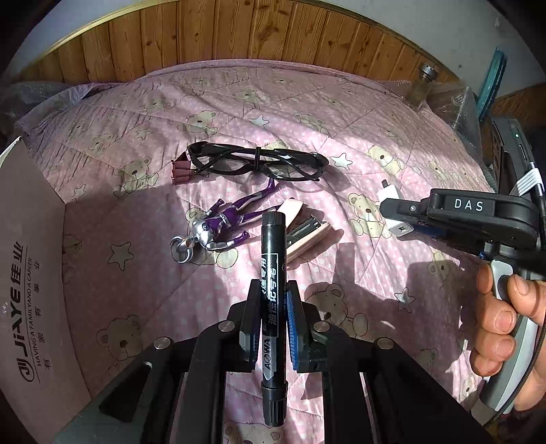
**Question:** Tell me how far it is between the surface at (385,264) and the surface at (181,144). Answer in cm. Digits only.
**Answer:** 28.3

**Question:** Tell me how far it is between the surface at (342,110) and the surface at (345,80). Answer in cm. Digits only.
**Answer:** 25.3

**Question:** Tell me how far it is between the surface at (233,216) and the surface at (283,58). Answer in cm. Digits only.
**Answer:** 52.1

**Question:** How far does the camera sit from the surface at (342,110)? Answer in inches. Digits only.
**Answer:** 13.8

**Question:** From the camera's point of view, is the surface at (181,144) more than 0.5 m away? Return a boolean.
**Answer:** False

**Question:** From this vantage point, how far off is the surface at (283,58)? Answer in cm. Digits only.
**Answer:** 42.9

